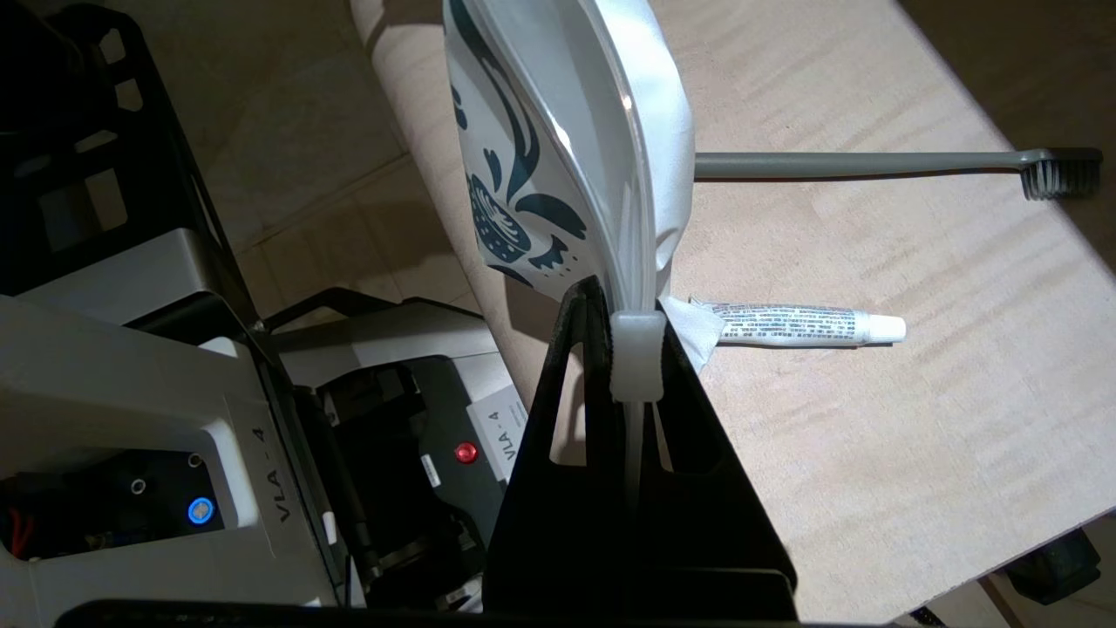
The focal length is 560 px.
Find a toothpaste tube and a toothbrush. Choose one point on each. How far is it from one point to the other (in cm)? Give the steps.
Toothpaste tube: at (802, 326), depth ≈ 19.8 cm
Toothbrush: at (873, 165), depth ≈ 21.4 cm
Difference in the image plane ≈ 7.0 cm
Depth difference = 21.4 − 19.8 = 1.6 cm
Distance = √(difference in the image plane² + depth difference²) = √(7.0² + 1.6²) = 7.2 cm
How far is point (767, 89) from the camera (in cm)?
23.0
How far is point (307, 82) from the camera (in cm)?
126.7
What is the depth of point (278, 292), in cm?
113.7
